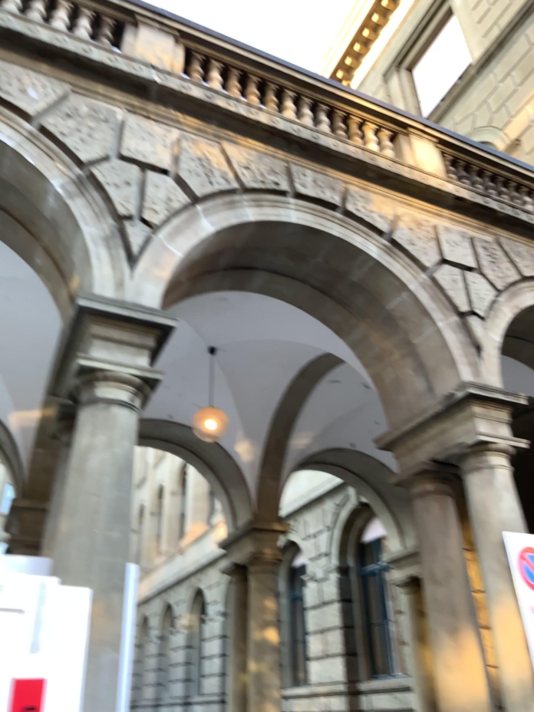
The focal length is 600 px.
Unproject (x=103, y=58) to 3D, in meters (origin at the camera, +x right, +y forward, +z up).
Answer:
(-1.22, 4.50, 2.18)

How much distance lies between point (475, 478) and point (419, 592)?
3.83 ft

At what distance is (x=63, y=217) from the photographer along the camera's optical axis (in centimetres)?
412

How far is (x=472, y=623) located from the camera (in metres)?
4.28

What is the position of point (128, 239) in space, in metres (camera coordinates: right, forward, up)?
(-0.94, 4.10, 0.75)

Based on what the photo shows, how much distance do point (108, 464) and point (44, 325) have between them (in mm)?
1657

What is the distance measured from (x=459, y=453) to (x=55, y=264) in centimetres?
347

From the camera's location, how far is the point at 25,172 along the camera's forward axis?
13.7 ft

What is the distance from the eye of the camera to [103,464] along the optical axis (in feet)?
10.5

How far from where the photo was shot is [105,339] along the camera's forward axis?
361 cm

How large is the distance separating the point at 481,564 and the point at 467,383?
1.41 metres

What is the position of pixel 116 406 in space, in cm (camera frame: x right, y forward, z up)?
(-85, 342, -33)

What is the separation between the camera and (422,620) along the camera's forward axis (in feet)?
16.0

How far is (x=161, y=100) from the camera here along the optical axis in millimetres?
4836

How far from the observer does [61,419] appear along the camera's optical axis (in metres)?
3.94

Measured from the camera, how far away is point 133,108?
15.5 ft
